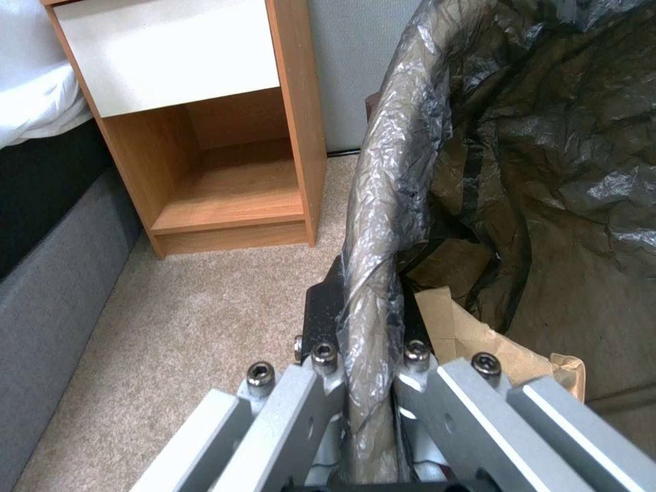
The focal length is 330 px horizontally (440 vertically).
**Question:** Going by depth from the camera, is the surface at 464,445 the nearer one relative to the surface at 627,285? Return a boolean.
**Answer:** true

**Question:** Going by depth from the camera, is the surface at 592,292 the nearer one relative to the surface at 37,391? Return a boolean.
**Answer:** true

**Question:** Going by depth from the camera, is the surface at 321,131 the nearer one relative to the surface at 154,411? Return a boolean.
**Answer:** false

**Question:** How far apart, point to point, are the surface at 627,285 and the surface at 154,411 (centimetres)? Round it. Write numbers in words.
**Answer:** fifty-nine centimetres

